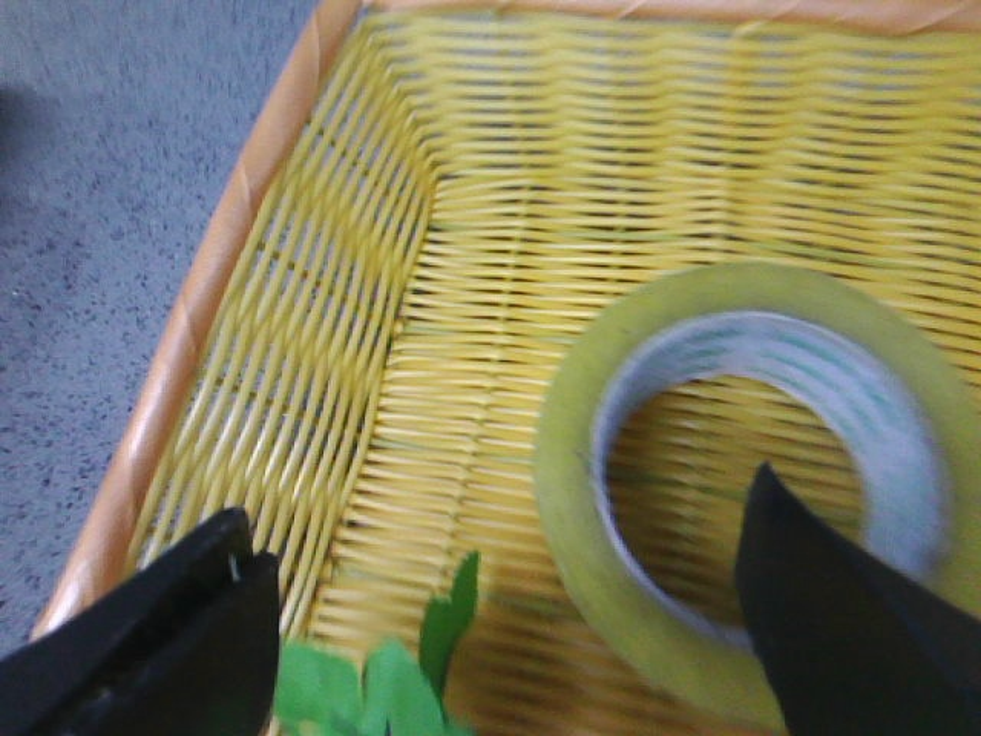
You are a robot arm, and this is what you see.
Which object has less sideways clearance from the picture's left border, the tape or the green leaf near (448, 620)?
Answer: The green leaf
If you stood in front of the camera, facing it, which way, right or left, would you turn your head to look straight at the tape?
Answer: Left
